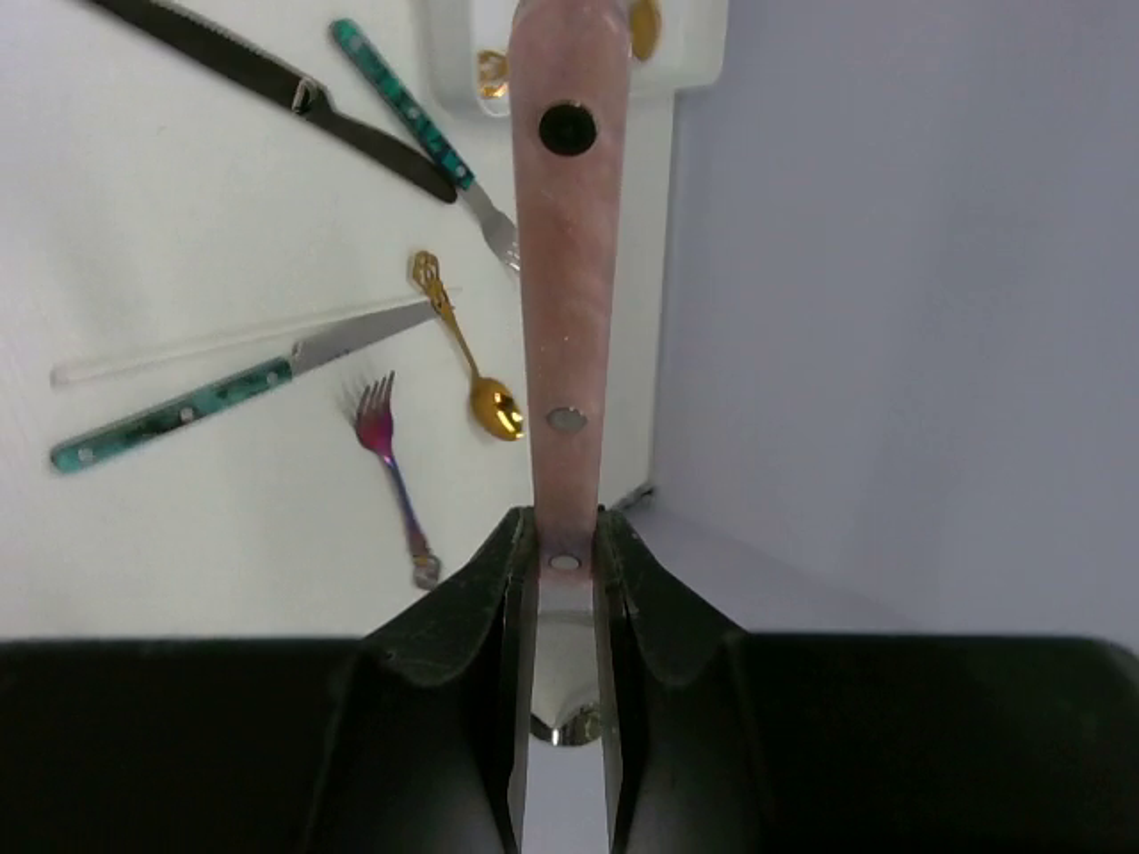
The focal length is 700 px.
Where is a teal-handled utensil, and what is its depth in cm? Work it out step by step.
Position in the image: (342, 338)
Edge pixels: (53, 466), (430, 302)
Size in the image = √((430 - 53)² + (466 - 302)²) = 411 px
Real size ≈ 21.7 cm
Distance = focal length · real size / size in the image = 700 · 21.7 / 411 = 37.0 cm
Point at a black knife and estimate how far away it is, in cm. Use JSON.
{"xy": [196, 36], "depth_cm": 29.4}
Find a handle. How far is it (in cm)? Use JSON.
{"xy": [84, 452], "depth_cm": 31.1}
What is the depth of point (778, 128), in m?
0.556
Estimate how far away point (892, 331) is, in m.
0.556
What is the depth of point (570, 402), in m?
0.102
